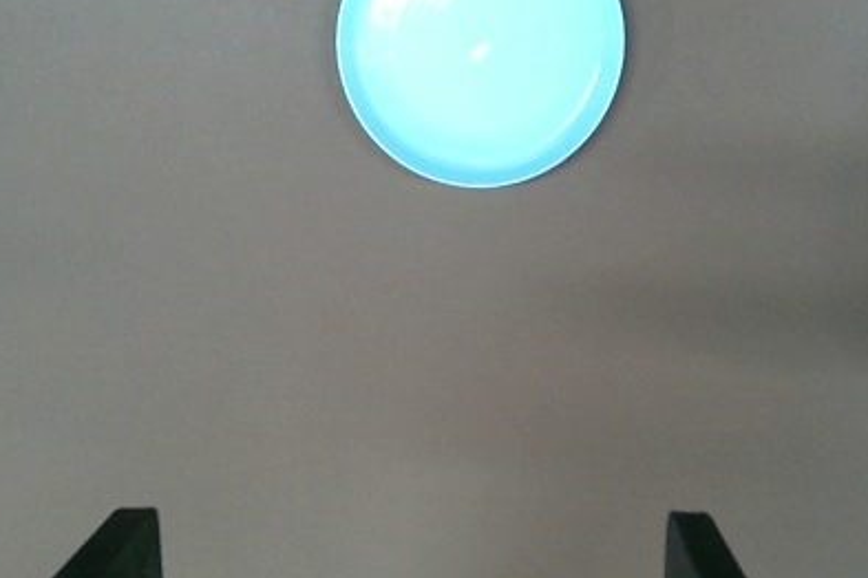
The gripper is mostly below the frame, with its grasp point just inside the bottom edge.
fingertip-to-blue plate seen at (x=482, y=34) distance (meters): 0.44
